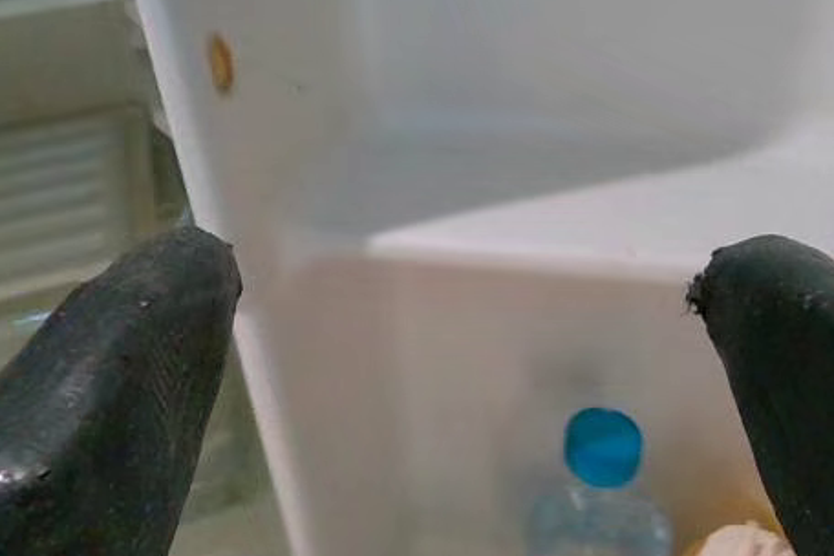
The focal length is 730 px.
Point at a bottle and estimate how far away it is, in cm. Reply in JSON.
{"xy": [597, 534], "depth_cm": 26.4}
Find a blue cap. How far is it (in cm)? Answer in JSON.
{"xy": [602, 447], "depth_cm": 24.1}
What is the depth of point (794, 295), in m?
0.079
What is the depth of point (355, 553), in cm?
26.7
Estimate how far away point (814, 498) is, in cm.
7.7
